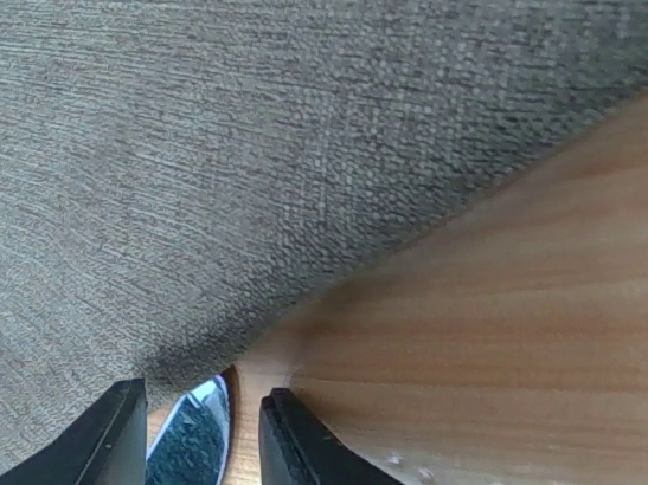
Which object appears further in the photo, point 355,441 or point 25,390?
point 25,390

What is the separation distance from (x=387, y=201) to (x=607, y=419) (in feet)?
0.141

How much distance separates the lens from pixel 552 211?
0.104 m

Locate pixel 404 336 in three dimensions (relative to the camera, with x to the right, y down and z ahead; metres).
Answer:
(0.012, 0.015, 0.125)

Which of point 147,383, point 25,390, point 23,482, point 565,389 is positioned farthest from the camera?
point 25,390

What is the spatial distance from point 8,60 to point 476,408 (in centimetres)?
11.9

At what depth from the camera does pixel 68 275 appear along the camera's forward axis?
0.173 meters

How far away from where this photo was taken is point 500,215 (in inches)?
4.28

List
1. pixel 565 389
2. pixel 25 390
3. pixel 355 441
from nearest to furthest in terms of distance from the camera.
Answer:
pixel 565 389 < pixel 355 441 < pixel 25 390

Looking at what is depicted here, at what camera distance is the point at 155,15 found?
0.131 metres

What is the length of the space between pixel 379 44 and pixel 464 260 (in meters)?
0.033

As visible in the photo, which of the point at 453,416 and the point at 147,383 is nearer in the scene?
the point at 453,416

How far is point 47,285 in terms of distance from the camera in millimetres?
180

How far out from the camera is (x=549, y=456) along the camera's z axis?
0.118 m

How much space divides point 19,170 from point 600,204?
12.7 centimetres

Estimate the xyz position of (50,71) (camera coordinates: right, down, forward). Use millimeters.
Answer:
(-56, -35, 154)

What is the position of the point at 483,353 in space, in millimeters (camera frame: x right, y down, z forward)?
(23, 17, 118)

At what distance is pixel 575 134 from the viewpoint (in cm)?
9.9

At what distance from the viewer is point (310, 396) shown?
5.64 inches

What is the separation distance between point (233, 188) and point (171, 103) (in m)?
0.019

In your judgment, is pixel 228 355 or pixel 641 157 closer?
pixel 641 157

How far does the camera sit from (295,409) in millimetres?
122
